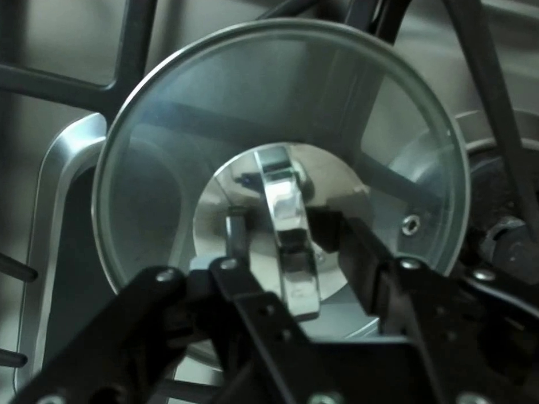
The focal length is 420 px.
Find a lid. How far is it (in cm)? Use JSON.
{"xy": [256, 88], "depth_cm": 18.9}
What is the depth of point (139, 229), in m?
0.205
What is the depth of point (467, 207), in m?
0.194
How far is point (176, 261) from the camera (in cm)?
21.1
